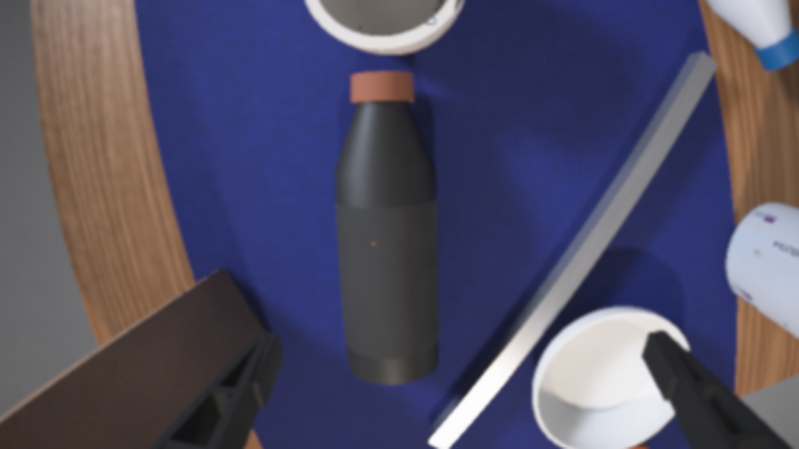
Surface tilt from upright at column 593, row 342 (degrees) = 90 deg
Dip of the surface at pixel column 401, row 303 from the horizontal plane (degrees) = 21 deg
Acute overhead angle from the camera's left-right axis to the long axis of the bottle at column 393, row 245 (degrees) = 88 deg
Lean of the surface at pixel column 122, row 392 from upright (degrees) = 0 deg
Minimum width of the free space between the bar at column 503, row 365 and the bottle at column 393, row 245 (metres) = 0.03 m
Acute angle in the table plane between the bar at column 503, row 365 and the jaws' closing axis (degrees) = 58 deg
